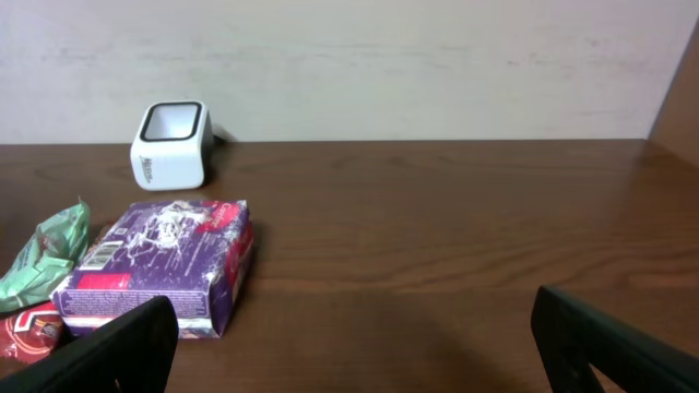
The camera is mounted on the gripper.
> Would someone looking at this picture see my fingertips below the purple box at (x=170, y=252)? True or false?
True.
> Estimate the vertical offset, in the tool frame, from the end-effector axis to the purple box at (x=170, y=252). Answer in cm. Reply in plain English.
The TCP, moving up or down in the end effector's frame to center on the purple box at (x=170, y=252), needs to go 8.5 centimetres down.
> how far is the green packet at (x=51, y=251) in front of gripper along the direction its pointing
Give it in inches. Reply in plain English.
The remaining forward travel before the fingers are even with the green packet at (x=51, y=251) is 7.5 inches.
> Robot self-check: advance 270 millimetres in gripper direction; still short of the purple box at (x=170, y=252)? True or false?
false
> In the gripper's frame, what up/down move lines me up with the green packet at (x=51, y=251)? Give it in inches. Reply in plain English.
The up/down offset of the green packet at (x=51, y=251) from the tool axis, in the tool frame, is 4.1 inches down.
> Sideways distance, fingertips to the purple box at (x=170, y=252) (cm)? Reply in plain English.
Seen from the wrist camera, the purple box at (x=170, y=252) is offset from the fingertips by 13.8 centimetres to the left.
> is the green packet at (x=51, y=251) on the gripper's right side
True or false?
false
